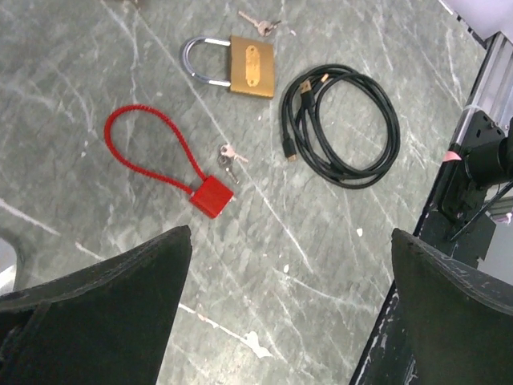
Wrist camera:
(1) Set the gripper width for the brass padlock: how wide is it?
Solution: 57 mm
(2) Estimate, in the real 3D scene, the distance from the brass padlock @ (252, 56) to the key @ (224, 160).
Solution: 123 mm
(3) Find the depth of the brass padlock.
Solution: 387 mm
